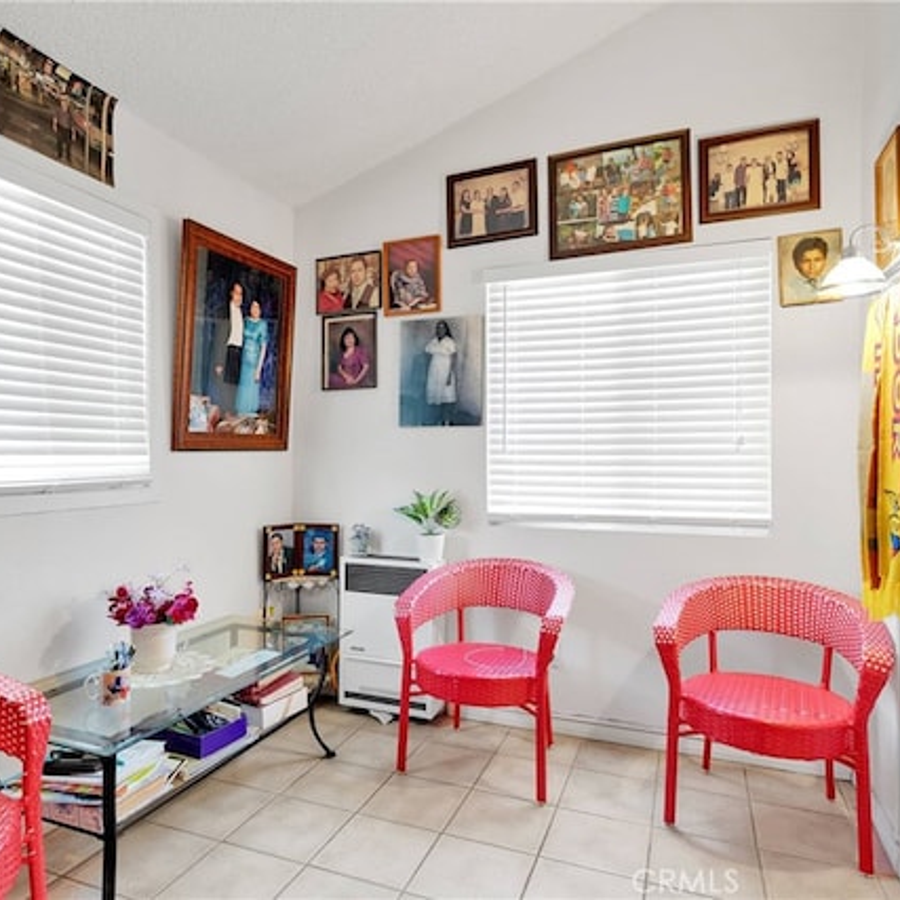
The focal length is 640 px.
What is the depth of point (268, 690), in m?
2.619
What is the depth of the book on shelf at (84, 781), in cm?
201.2
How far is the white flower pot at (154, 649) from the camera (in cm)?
220.7
